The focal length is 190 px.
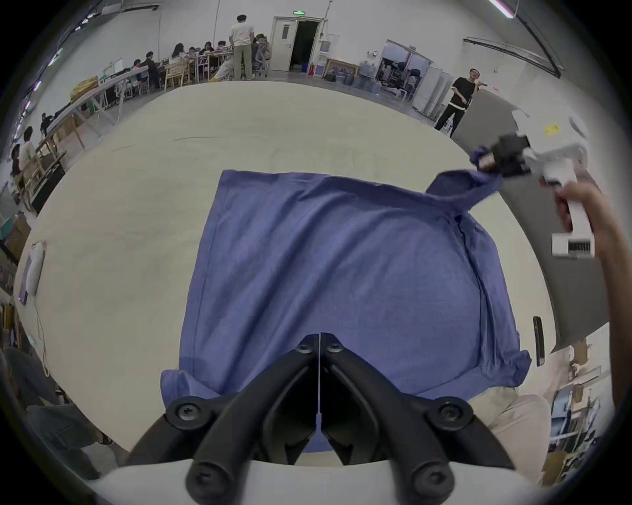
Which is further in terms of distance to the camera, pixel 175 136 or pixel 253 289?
pixel 175 136

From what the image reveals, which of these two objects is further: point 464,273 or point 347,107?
point 347,107

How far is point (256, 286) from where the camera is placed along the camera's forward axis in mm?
192

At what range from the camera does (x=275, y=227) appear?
0.765 feet

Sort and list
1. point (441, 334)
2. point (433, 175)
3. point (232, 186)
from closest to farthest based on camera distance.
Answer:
point (441, 334)
point (232, 186)
point (433, 175)

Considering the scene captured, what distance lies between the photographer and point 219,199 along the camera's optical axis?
0.24 m

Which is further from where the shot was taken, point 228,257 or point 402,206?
point 402,206

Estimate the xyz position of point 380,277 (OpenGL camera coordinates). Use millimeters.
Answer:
(84, -31, -233)

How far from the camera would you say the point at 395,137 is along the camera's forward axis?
0.54m

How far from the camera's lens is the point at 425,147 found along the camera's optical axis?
58.0cm

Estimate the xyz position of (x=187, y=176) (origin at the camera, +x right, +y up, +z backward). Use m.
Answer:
(-0.223, 0.133, -0.258)

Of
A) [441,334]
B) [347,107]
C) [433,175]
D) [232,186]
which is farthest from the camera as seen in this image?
[347,107]

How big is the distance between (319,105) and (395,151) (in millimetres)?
360

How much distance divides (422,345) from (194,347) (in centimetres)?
24.2

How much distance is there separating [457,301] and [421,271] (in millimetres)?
89

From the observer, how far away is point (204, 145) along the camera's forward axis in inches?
12.37

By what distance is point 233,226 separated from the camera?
0.736 ft

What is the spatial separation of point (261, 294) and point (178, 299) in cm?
9.6

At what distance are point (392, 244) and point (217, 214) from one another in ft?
0.83

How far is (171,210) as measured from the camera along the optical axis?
0.22 meters

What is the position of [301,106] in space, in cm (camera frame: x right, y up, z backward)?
(-5.3, 52.0, -52.9)

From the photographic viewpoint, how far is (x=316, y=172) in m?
0.32

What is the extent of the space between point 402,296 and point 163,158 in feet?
1.67
